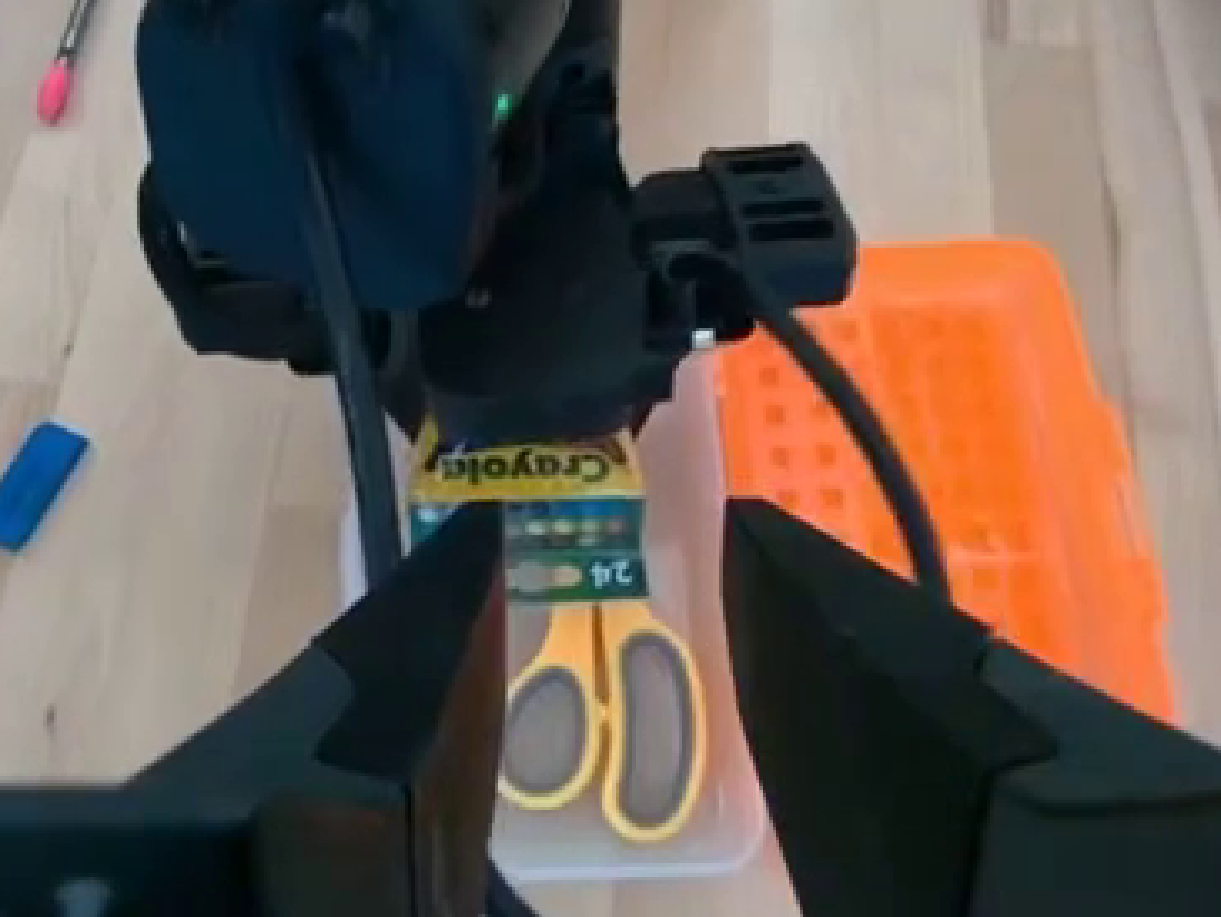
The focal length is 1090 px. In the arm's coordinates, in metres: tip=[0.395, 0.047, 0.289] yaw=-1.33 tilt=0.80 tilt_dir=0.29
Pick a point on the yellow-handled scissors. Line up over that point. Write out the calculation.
Yellow-handled scissors: at (603, 684)
Where the gripper would land: (584, 778)
Error right in the picture: about 0.007 m
Error up in the picture: about 0.030 m
Picture right, in the arm's axes = (cos(yaw), sin(yaw)) = (cos(-1.33), sin(-1.33)) = (0.238, -0.971)
Picture up, in the arm's axes = (-sin(yaw), cos(yaw)) = (0.971, 0.238)
Move = error right * picture right + error up * picture up = 0.007 * (0.238, -0.971) + 0.030 * (0.971, 0.238) = (0.031, 0.000) m
Target = tip + move = (0.395, 0.047) + (0.031, 0.000) = (0.426, 0.047) m
Distance to move = sqrt(0.031^2 + 0.000^2) = 0.031 m
Lined up before the move (within 0.02 m)? 0.031 >= 0.02, so no
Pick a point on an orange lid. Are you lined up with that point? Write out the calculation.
Orange lid: at (955, 336)
Where the gripper would land: (584, 778)
Error right in the picture: about 0.148 m
Error up in the picture: about 0.160 m
Picture right, in the arm's axes = (cos(yaw), sin(yaw)) = (cos(-1.33), sin(-1.33)) = (0.238, -0.971)
Picture up, in the arm's axes = (-sin(yaw), cos(yaw)) = (0.971, 0.238)
Move = error right * picture right + error up * picture up = 0.148 * (0.238, -0.971) + 0.160 * (0.971, 0.238) = (0.191, -0.106) m
Target = tip + move = (0.395, 0.047) + (0.191, -0.106) = (0.586, -0.059) m
Distance to move = sqrt(0.191^2 + (-0.106)^2) = 0.218 m
Lined up (within 0.02 m)? 0.218 >= 0.02, so no
